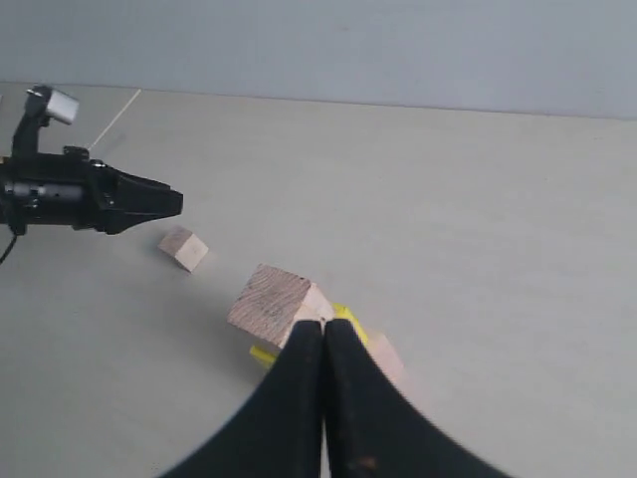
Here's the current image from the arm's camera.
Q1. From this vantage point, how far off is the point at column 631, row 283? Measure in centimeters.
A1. 44.2 cm

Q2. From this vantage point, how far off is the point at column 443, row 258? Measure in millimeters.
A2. 527 mm

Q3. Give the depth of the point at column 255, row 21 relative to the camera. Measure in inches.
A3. 27.5 in

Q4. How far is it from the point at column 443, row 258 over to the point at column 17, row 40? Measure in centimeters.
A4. 108.4 cm

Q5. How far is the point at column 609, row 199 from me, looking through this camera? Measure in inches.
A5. 19.6 in

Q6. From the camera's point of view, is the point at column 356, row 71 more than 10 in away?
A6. yes

